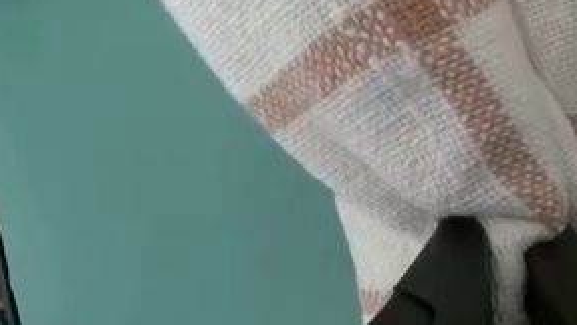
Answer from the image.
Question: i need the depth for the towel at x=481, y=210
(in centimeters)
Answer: 9.6

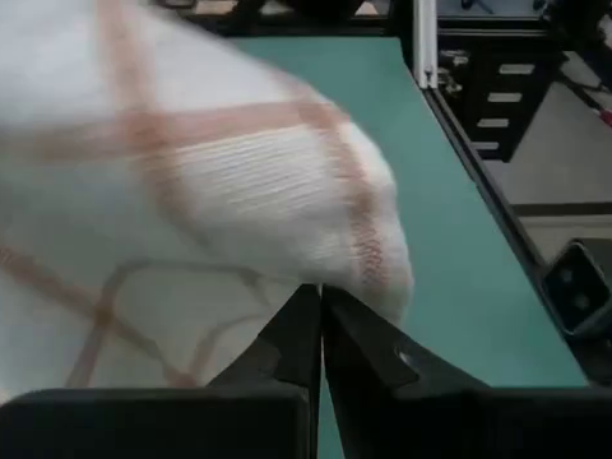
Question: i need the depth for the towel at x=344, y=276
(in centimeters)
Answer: 10.4

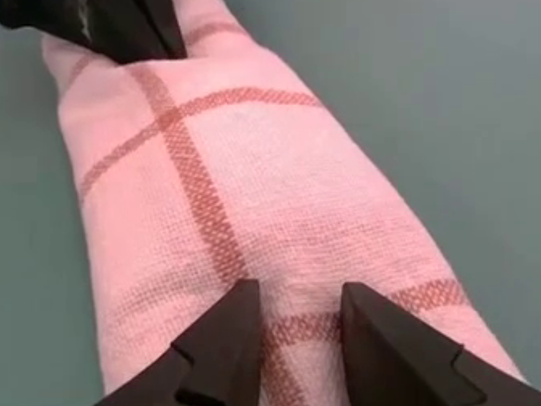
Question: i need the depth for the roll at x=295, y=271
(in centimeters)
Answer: 11.7

